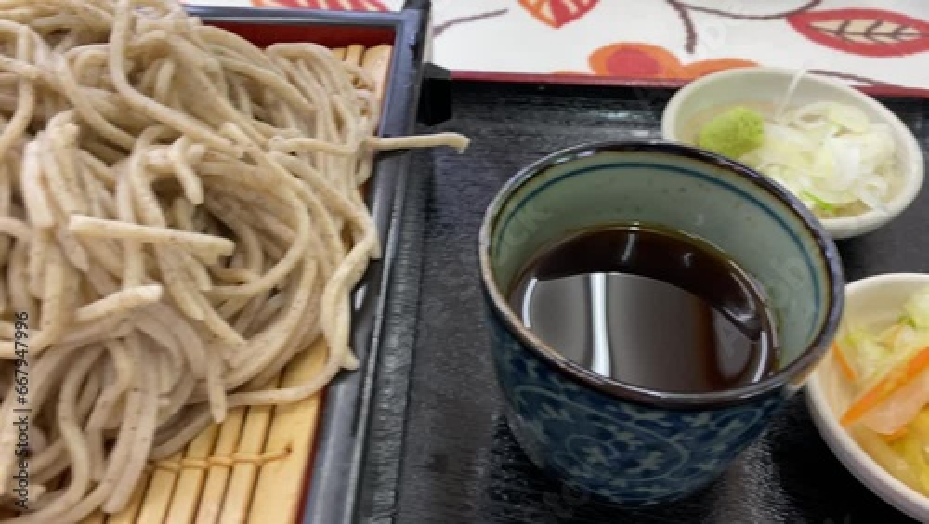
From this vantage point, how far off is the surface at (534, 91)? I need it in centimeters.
43.3
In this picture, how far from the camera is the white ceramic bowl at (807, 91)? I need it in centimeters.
42.6
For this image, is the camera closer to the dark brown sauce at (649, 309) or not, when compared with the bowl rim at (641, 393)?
No.
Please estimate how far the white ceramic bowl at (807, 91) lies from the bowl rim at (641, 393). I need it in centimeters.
19.2
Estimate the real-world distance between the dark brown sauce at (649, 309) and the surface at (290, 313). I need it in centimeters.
8.8
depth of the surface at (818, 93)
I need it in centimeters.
42.6
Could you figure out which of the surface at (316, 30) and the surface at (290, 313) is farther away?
surface at (316, 30)
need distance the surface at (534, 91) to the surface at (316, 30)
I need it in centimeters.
7.4
